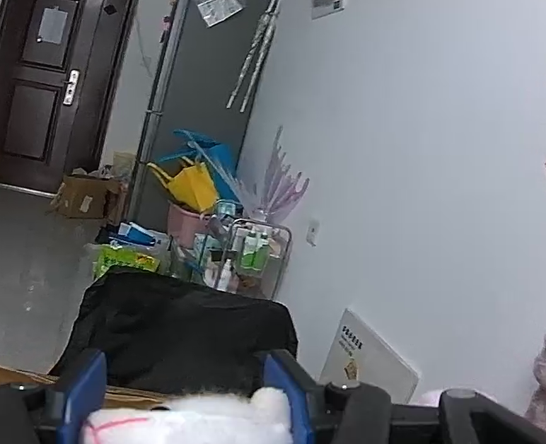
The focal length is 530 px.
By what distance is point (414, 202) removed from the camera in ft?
4.51

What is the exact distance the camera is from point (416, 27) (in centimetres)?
148.6

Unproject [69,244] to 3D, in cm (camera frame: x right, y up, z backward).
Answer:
(-135.5, -14.8, -336.0)

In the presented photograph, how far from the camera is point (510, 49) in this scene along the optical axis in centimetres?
108.7

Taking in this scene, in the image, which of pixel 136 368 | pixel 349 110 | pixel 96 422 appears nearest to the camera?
pixel 96 422

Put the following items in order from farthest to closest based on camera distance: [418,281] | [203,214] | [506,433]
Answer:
1. [203,214]
2. [418,281]
3. [506,433]

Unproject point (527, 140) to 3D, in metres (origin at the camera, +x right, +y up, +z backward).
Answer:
(0.541, 0.169, -1.013)

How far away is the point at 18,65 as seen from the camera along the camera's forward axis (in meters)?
4.04

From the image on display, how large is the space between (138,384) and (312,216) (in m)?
1.02

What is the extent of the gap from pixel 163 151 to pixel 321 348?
5.267ft

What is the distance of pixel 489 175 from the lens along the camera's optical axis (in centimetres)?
111.3

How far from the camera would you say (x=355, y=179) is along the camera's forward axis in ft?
5.59

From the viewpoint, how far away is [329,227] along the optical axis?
71.23 inches

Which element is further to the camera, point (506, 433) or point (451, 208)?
point (451, 208)

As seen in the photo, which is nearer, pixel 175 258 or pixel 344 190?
pixel 344 190

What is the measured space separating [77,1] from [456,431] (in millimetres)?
4752

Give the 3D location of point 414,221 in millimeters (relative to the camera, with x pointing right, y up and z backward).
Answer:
(374, 2, -1358)

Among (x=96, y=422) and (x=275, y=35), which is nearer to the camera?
(x=96, y=422)

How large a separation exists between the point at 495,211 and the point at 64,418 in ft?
3.65

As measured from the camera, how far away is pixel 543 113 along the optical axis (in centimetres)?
97.8

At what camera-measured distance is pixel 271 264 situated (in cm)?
207.7

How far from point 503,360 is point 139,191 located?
2.34m

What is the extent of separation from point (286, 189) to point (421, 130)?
0.91 meters
